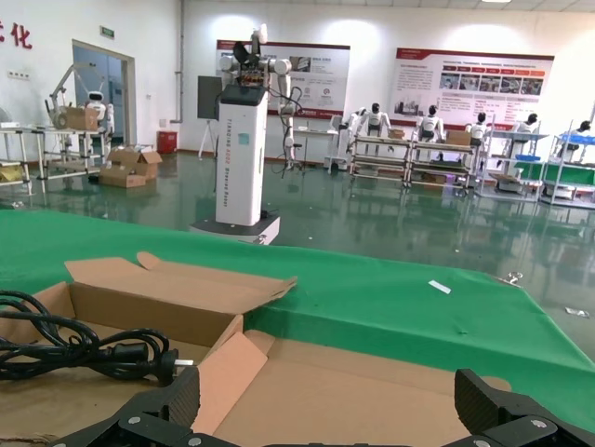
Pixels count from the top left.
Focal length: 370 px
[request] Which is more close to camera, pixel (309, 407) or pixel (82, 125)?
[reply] Pixel (309, 407)
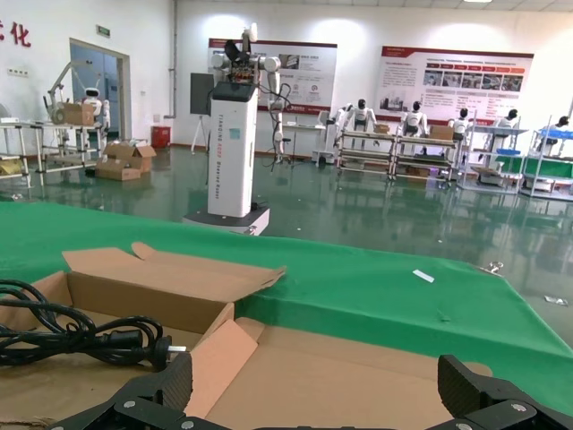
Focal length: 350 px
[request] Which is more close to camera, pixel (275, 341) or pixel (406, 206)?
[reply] Pixel (275, 341)
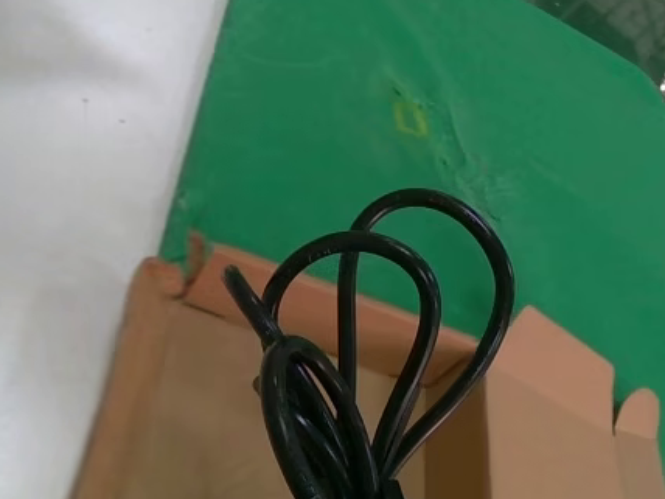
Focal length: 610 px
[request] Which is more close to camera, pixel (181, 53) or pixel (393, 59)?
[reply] Pixel (181, 53)
